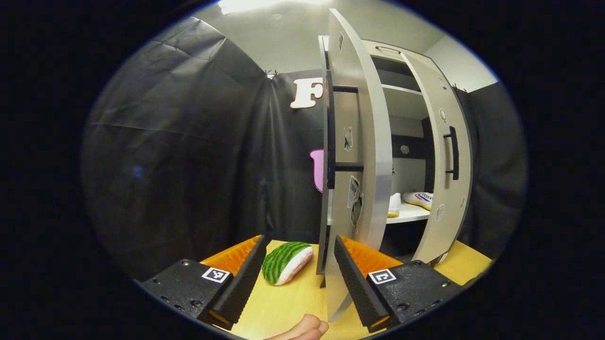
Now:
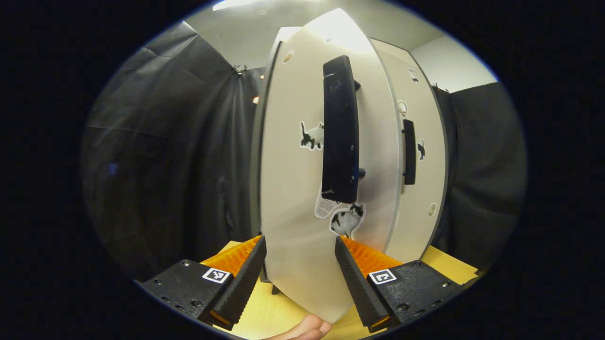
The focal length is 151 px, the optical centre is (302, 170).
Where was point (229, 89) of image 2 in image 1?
[264, 94]
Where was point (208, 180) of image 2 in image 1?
[250, 182]
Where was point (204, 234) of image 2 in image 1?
[243, 233]
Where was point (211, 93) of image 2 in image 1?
[247, 99]
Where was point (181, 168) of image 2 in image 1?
[223, 170]
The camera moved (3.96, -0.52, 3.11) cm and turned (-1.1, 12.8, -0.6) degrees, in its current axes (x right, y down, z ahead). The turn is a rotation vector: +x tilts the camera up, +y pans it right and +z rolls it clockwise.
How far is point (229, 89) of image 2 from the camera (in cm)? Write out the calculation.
In image 1: (264, 94)
Lens distortion: too large to triangulate
Depth: about 78.9 cm
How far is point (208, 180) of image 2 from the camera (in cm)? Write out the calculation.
In image 1: (250, 182)
Lens distortion: too large to triangulate
Depth: about 70.0 cm
